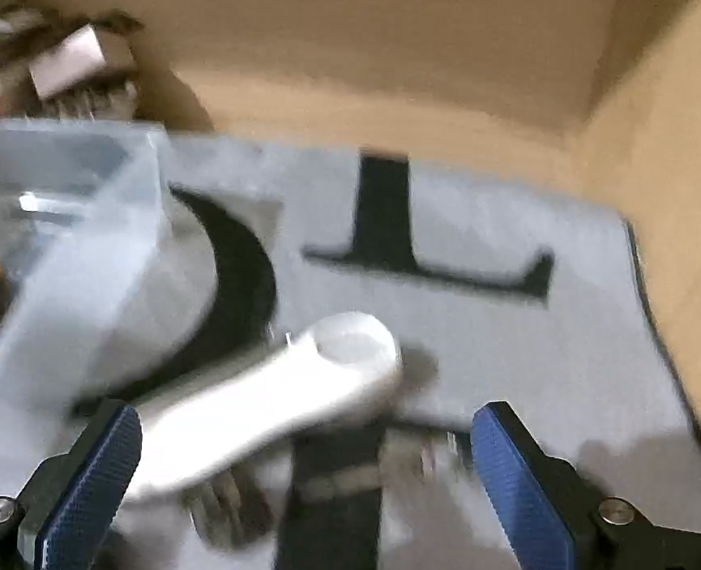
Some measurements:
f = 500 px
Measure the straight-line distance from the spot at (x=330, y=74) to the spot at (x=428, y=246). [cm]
19.3 cm
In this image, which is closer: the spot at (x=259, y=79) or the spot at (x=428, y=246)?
the spot at (x=428, y=246)
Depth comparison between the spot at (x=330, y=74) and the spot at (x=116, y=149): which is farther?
the spot at (x=330, y=74)
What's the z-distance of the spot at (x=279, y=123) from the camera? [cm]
45.1 cm
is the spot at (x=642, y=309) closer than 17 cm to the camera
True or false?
false
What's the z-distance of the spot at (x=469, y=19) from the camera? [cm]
37.9 cm
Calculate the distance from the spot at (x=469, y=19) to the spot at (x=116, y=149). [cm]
30.6 cm
